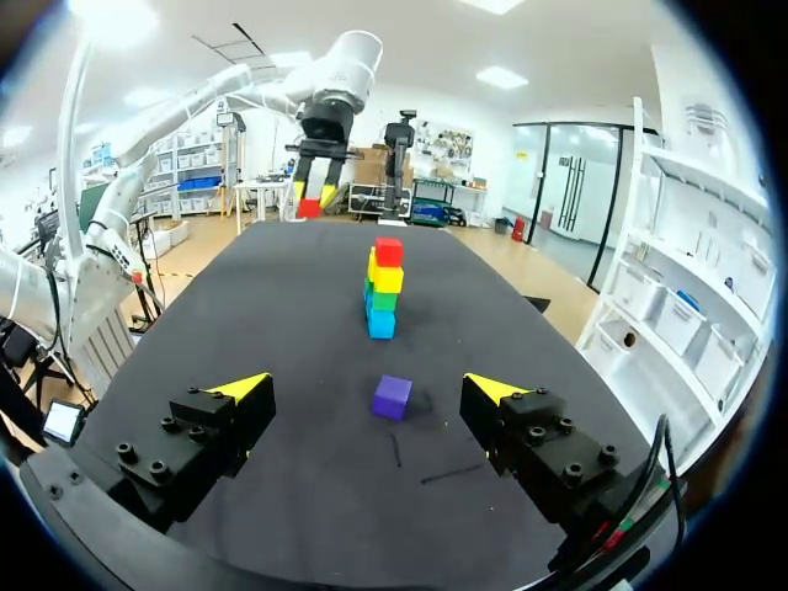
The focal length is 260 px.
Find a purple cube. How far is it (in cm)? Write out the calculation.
Pixel: (392, 393)
Opposite edges: (374, 393), (407, 401)
Size in pixels = sqrt((407 - 374)^2 + (401 - 393)^2) = 34 px
Real size ≈ 3.0 cm
Distance = focal length * real size / size in pixels = 260 * 3.0 / 34 = 22.9 cm
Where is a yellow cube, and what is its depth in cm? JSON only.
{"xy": [389, 277], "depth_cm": 32.1}
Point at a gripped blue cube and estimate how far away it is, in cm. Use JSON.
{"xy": [382, 323], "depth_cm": 33.5}
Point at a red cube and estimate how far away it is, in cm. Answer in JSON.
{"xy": [389, 253], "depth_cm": 31.8}
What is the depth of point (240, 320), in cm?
33.3
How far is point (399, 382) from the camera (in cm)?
23.2
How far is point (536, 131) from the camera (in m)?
3.467
